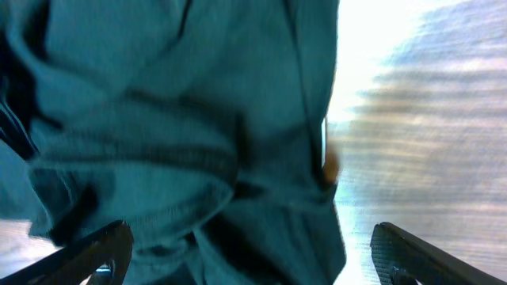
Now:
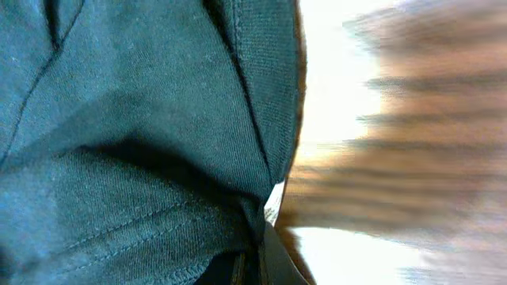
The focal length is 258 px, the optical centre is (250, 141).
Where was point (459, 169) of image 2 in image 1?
[456, 124]
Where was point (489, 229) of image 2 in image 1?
[470, 160]
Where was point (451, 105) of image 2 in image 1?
[454, 88]
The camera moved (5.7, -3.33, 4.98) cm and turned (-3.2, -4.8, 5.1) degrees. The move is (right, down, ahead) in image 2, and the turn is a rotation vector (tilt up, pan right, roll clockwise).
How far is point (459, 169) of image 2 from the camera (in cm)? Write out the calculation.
Same point in image 1: (456, 124)
Lens distortion: small
Without the rotation = (456, 124) rotated by (3.2, 4.8, -5.1) degrees = (493, 87)
Shift in y = 87 − 169 = -82 px
Pixels from centre = 87 − 141 = -54 px
Depth = (focal length × move down − pixels from centre × move ahead) ÷ shift = (258 × (-3.33) − (-54) × 4.98) ÷ (-82) = (-859.14 − (-268.92)) ÷ (-82) = -590.22 ÷ (-82) = 7.2 cm
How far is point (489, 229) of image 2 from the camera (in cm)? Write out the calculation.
Same point in image 1: (470, 160)
Lens distortion: small
Without the rotation = (470, 160) rotated by (3.2, 4.8, -5.1) degrees = (510, 124)
Shift in y = 124 − 229 = -105 px
Pixels from centre = 124 − 141 = -17 px
Depth = (focal length × move down − pixels from centre × move ahead) ÷ shift = (258 × (-3.33) − (-17) × 4.98) ÷ (-105) = (-859.14 − (-84.66)) ÷ (-105) = -774.48 ÷ (-105) = 7.4 cm
